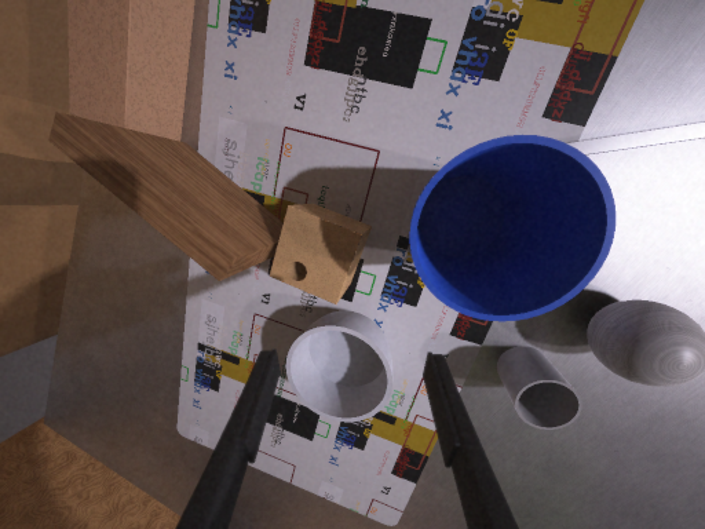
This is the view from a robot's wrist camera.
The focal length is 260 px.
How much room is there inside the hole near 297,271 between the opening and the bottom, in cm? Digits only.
1.9

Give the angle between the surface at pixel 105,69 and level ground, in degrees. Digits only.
0

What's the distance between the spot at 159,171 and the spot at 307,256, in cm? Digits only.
13.2

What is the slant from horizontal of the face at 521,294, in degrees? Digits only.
89

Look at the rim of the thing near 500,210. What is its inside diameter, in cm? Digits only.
8.7

